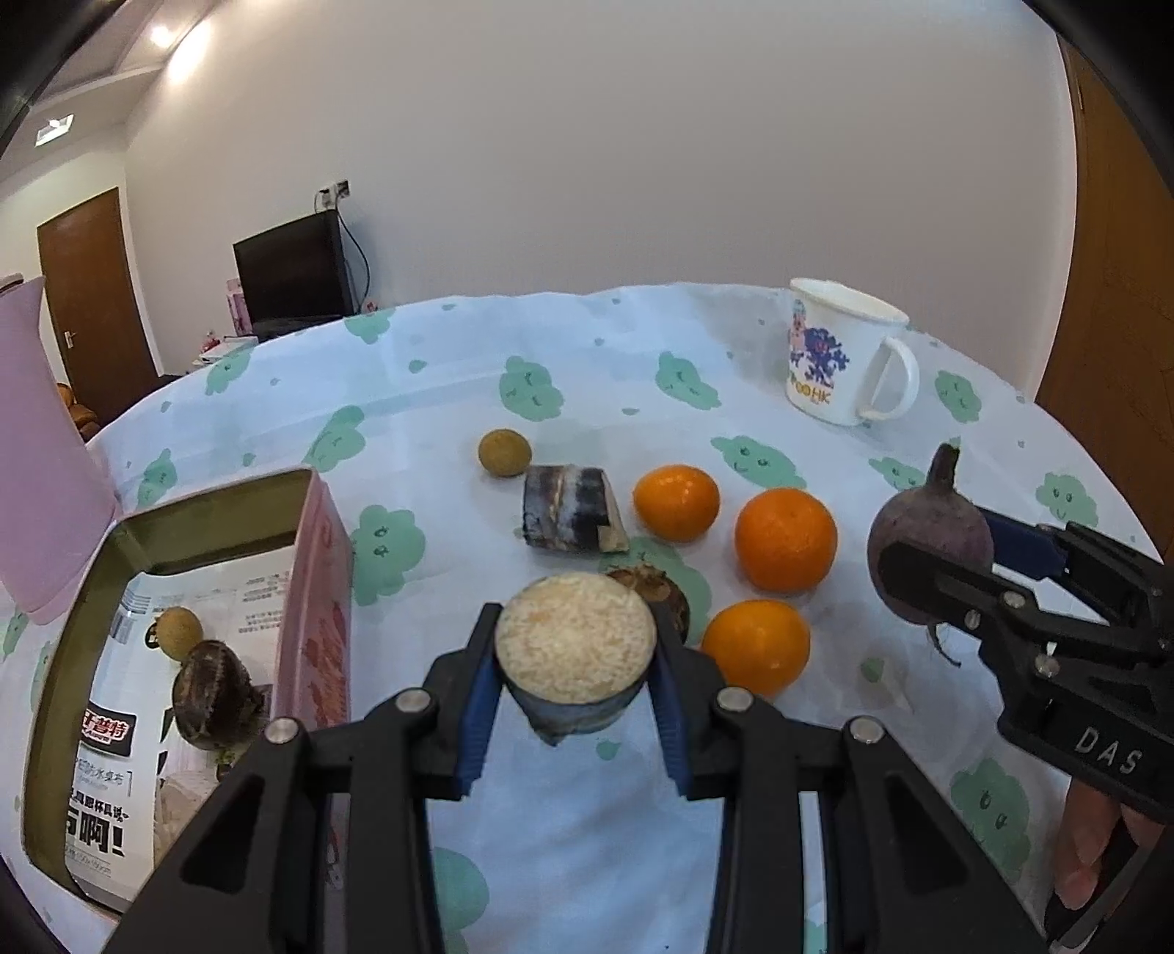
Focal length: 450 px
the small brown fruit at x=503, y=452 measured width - 3cm
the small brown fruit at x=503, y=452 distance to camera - 24cm
